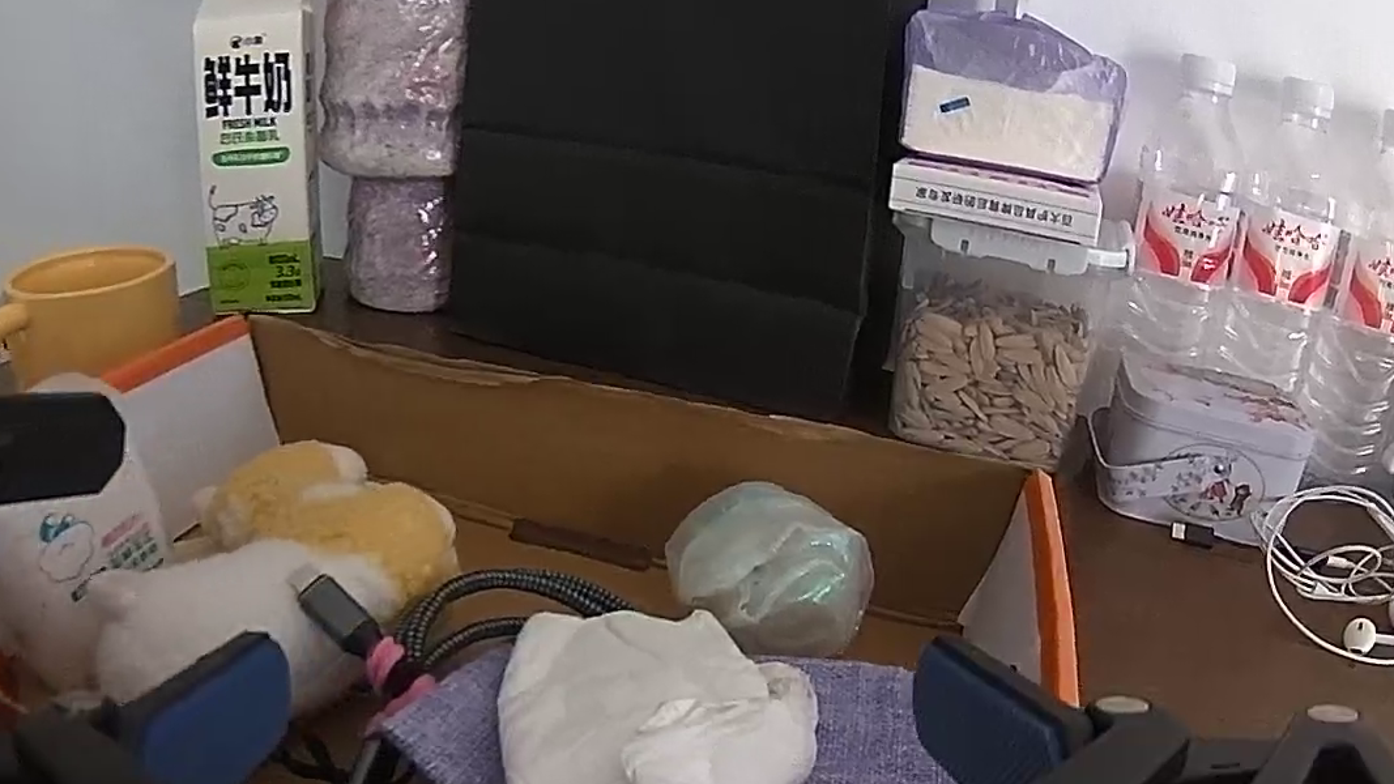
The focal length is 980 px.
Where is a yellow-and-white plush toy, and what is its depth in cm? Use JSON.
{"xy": [329, 531], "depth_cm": 27.3}
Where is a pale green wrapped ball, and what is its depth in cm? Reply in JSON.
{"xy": [767, 557], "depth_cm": 28.1}
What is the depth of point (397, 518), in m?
0.284
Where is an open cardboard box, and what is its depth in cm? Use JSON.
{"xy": [604, 446], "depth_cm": 35.8}
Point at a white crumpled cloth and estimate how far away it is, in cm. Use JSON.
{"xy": [649, 733], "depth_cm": 20.0}
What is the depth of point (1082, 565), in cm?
38.1
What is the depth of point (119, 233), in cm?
92.3
